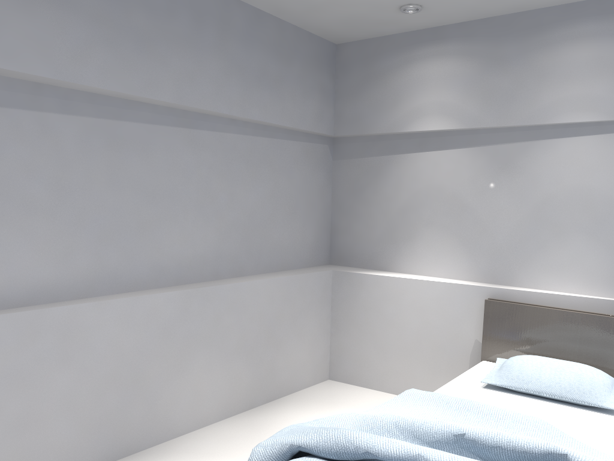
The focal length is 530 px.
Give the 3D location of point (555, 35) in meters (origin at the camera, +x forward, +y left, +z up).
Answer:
(3.42, -1.60, 1.26)

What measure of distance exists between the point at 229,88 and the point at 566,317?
2.56m

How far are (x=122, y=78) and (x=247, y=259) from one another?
1.54 meters

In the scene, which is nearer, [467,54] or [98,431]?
[98,431]

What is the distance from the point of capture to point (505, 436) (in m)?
2.02

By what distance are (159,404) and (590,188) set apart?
297 cm

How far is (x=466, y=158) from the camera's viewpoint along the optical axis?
3.87m

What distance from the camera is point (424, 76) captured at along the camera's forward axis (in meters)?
3.95

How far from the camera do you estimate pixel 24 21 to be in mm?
2389

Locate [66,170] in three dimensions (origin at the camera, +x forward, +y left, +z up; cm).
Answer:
(274, 124, 31)

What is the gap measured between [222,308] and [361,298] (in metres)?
1.21

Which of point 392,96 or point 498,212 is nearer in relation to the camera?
point 498,212

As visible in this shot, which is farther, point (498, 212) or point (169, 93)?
point (498, 212)

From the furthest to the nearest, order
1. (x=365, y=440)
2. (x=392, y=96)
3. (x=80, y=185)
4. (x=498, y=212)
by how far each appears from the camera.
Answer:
1. (x=392, y=96)
2. (x=498, y=212)
3. (x=80, y=185)
4. (x=365, y=440)

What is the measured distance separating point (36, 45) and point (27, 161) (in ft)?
1.79

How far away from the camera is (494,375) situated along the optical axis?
306cm

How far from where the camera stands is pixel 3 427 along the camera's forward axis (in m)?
2.48

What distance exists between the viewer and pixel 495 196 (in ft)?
12.3

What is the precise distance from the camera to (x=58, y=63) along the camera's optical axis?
2523 mm

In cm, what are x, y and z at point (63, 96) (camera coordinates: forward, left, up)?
(271, 124, 68)

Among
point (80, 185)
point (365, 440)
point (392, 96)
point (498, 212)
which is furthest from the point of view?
point (392, 96)

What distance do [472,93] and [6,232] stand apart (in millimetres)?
3032

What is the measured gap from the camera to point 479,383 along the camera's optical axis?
3.10m
